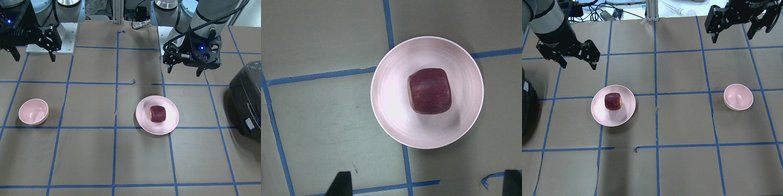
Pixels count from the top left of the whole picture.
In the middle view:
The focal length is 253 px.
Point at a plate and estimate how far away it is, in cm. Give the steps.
Location: (389, 117)
Edges: (370, 92), (484, 92)
Span in pixels = 484 − 370 = 114 px
Physical span ≈ 19.3 cm
Depth = focal length × physical span / span in pixels = 253 × 19.3 / 114 = 42.8 cm
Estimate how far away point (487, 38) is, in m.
0.44
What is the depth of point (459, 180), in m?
0.50
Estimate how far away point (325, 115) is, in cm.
46.3
